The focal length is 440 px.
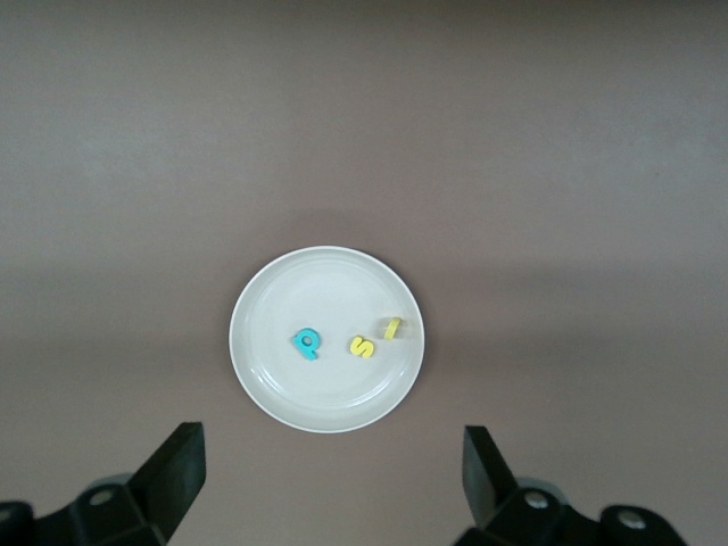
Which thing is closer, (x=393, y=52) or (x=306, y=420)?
(x=393, y=52)

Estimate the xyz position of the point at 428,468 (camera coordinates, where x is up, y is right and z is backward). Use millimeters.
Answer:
(-220, 70, -499)

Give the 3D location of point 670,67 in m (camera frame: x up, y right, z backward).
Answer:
(0.205, 0.301, -0.432)

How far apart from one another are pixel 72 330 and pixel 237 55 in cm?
33.8

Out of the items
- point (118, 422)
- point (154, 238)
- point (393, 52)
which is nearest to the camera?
point (393, 52)

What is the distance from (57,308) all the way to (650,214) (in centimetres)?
63.4

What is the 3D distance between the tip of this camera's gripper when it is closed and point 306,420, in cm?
32.9

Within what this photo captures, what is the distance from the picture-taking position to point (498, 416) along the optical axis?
0.490 m

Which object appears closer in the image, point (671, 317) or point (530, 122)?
point (530, 122)

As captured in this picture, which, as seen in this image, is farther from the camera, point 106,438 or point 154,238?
point 106,438

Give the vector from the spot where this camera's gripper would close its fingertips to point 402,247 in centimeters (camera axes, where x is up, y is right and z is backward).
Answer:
(8.8, 4.7, -29.5)

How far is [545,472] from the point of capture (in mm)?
501

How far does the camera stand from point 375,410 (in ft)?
1.544

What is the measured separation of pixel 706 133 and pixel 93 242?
2.098 ft

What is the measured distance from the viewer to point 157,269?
1.511 ft

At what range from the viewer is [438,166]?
446 millimetres

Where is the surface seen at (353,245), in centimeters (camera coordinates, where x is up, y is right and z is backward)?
(3.1, -1.4, -45.8)

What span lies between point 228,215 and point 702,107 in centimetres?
49.2

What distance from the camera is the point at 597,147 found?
44.3 cm

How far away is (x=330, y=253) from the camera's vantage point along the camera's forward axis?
44.4 centimetres

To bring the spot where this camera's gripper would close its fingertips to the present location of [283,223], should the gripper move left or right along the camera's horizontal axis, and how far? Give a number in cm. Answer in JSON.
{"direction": "left", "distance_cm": 7.5}

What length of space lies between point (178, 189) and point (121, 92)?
0.352ft

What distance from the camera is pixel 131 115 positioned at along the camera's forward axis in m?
0.435

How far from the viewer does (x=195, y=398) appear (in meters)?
0.485

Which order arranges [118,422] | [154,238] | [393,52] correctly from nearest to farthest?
[393,52], [154,238], [118,422]

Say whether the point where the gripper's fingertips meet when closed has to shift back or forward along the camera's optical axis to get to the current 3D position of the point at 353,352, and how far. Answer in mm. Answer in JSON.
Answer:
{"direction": "forward", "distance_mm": 305}

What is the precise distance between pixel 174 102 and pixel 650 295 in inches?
20.96
